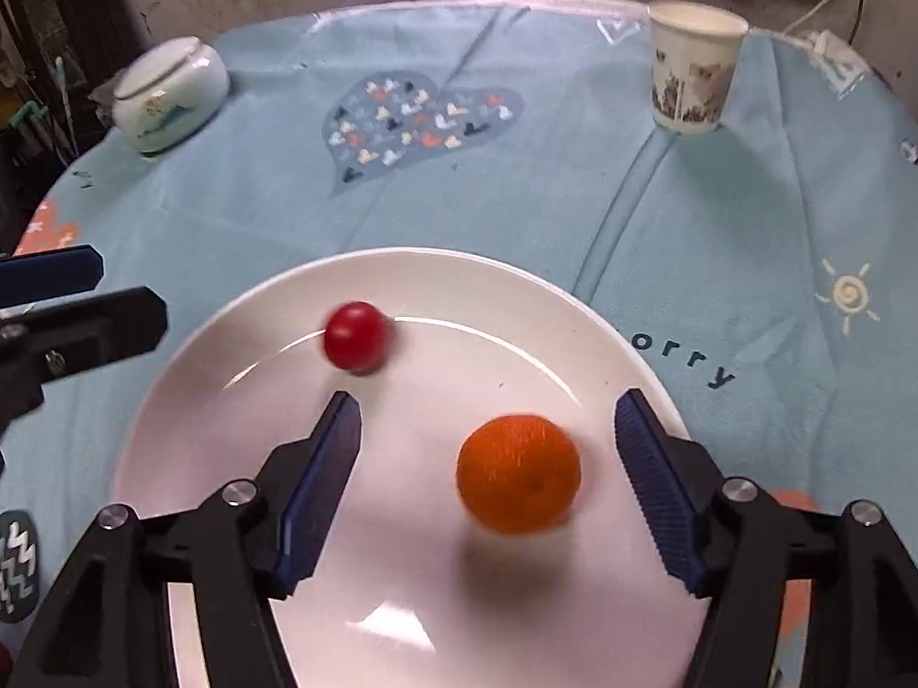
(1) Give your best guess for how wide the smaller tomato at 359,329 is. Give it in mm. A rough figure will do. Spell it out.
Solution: Thirty-one millimetres
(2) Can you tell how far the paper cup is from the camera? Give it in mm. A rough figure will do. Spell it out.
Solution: Two hundred forty-nine millimetres
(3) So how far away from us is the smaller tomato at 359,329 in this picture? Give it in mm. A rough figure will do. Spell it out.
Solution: One hundred ninety-nine millimetres
